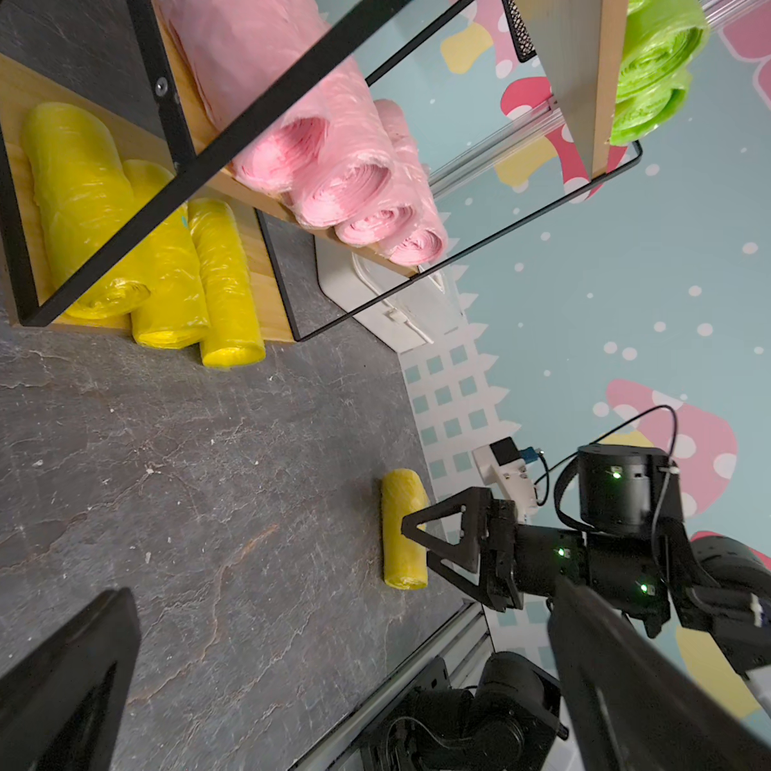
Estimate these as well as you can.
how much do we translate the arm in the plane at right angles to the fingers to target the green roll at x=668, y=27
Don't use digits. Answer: Seventeen centimetres to the right; fourteen centimetres up
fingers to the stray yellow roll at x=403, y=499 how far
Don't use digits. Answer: Forty-five centimetres
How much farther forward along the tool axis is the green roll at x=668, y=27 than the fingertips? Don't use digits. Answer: Twenty-two centimetres
